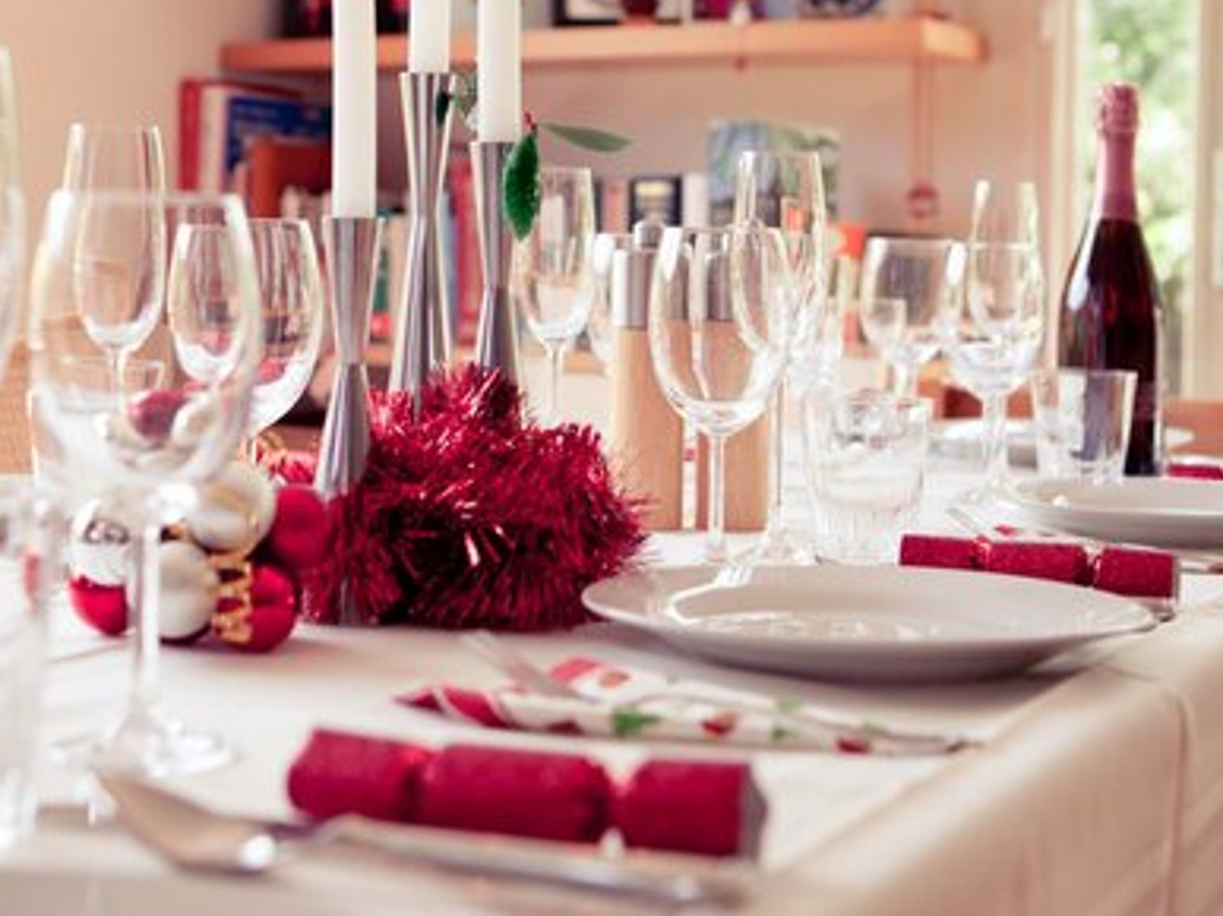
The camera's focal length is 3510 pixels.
Input: Check whether the width of the wine glass near <150, 421> is under 4.4cm.
Output: no
Input: How far does the camera sit from the white dinner plate near <867, 617>?
Output: 164cm
Input: Held next to each other, which is bigger, the champagne bottle or the wine glass near <150, 421>?
Output: the champagne bottle
